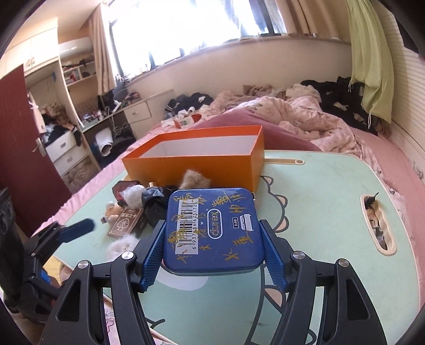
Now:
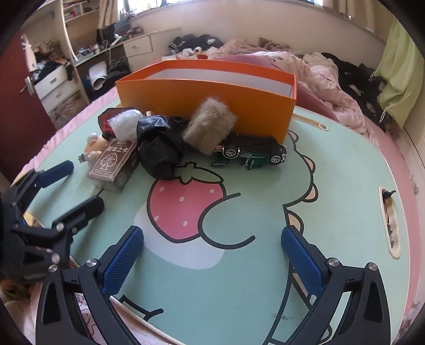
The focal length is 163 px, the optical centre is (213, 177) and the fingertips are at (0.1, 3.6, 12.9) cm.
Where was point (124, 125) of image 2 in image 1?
[133, 197]
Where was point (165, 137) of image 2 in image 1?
[161, 203]
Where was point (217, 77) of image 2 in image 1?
[200, 145]
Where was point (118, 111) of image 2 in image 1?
[127, 184]
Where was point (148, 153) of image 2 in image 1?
[151, 215]
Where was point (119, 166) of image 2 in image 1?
[131, 228]
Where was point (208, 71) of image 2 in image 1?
[194, 140]
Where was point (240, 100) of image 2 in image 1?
[213, 165]
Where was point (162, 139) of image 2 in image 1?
[159, 205]
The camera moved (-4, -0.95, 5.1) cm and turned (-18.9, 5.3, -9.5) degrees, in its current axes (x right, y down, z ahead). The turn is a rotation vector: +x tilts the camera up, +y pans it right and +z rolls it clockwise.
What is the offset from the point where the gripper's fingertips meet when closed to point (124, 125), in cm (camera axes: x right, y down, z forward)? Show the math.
Same point in image 1: (133, 197)
Lens distortion: too large to triangulate
Estimated depth ≈ 15.1 cm
Right of the camera ≈ -9.6 cm
Down from the camera ≈ -5.7 cm
From the fingertips = (right, down, depth) − fingertips = (-9.6, -5.7, 15.1) − (0.1, 3.6, 12.9) = (-9.7, -9.3, 2.2) cm
Between the fingers? no
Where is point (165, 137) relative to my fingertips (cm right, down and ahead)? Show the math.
Same point in image 1: (161, 203)
Lens distortion: small
With the camera's turn undone = (161, 203) rotated by (18.9, -5.3, 9.5) degrees = (144, 138)
Disparity in x = 144 − 165 = -21 px
Pixels from centre = 144 − 213 = -69 px
Depth = (focal length × move right − pixels from centre × move ahead) / disparity = (163 × (-4) − (-69) × 5.1) / (-21) = (-652 − (-351.9)) / (-21) = -300.1 / (-21) = 14.3 cm
Right of the camera ≈ -4.4 cm
Down from the camera ≈ -3.7 cm
From the fingertips = (right, down, depth) − fingertips = (-4.4, -3.7, 14.3) − (0.1, 3.6, 12.9) = (-4.5, -7.3, 1.4) cm
Between the fingers? no
